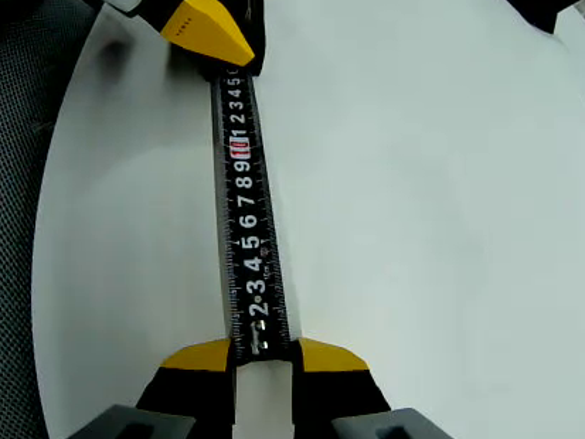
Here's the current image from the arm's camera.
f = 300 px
distance camera to the black tape measure seen at (251, 262) = 12.1 cm
true width of the black tape measure seen at (251, 262) = 2.4 cm
